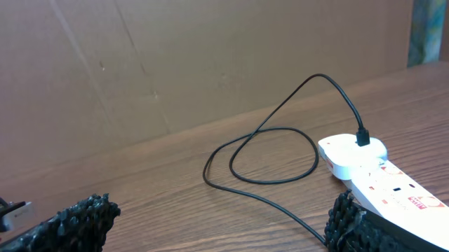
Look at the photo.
Which side of the connector near [362, 134] would you tap to send it away from the middle of the picture, left or right?
Answer: left
If you had to nudge the connector near [362, 134] into the gripper's reach, which direction, right or left, in the camera frame would you nudge it?
Answer: left
